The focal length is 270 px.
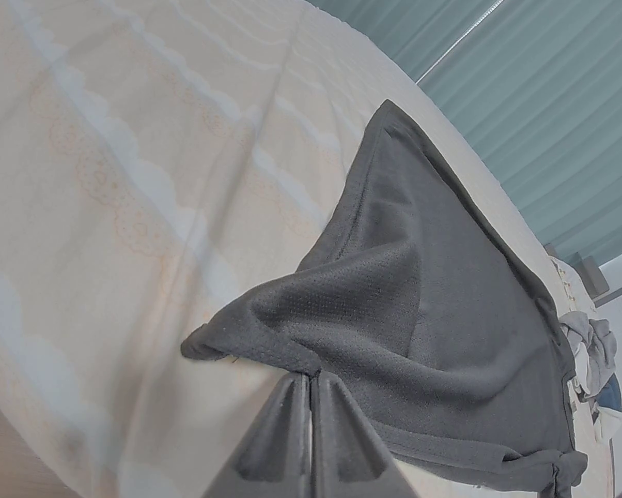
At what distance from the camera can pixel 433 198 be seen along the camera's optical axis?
11.50 inches

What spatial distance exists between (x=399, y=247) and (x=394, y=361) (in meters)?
0.07

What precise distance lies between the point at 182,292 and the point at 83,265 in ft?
0.12

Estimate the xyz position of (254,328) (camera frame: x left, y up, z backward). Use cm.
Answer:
(2.1, -3.0, -9.7)

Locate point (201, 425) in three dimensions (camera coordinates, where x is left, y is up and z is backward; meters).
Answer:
(0.037, -0.061, -0.079)

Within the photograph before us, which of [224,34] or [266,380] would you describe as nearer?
[266,380]

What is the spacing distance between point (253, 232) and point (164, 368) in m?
0.07

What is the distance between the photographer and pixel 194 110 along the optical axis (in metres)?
0.14

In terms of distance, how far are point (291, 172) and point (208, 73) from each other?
101 mm

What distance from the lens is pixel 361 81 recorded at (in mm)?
402

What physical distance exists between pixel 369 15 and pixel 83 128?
1814 millimetres

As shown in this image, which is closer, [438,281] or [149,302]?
[149,302]

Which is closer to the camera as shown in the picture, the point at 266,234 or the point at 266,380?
the point at 266,380

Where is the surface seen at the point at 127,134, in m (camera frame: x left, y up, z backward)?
(0.088, 0.055, -0.107)

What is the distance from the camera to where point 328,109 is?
0.823 feet

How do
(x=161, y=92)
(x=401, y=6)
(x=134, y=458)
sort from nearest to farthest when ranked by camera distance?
1. (x=134, y=458)
2. (x=161, y=92)
3. (x=401, y=6)

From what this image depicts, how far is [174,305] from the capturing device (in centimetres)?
9.1

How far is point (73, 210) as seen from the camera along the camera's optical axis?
8.1cm

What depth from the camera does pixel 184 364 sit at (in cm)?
8.5

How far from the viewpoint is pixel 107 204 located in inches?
3.57

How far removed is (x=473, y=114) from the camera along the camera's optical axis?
1280 millimetres

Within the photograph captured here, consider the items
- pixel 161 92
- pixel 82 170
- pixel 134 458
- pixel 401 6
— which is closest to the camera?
pixel 134 458

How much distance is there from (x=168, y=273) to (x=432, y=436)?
0.523 feet
